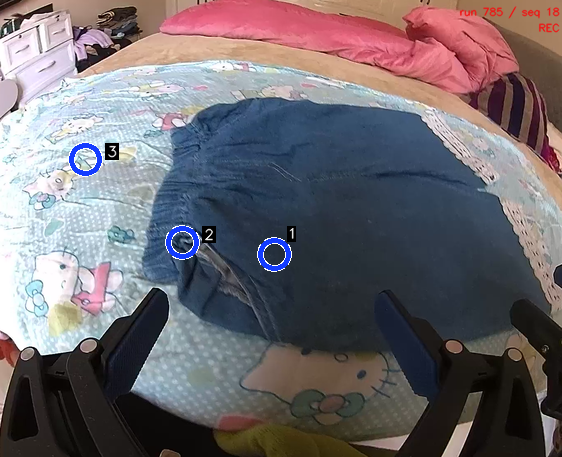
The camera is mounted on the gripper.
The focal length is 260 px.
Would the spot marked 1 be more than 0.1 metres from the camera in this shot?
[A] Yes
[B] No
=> [A] Yes
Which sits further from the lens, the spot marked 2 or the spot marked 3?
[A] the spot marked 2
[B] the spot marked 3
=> [B] the spot marked 3
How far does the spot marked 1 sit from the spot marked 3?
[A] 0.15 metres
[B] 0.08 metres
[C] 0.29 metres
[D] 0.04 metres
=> [C] 0.29 metres
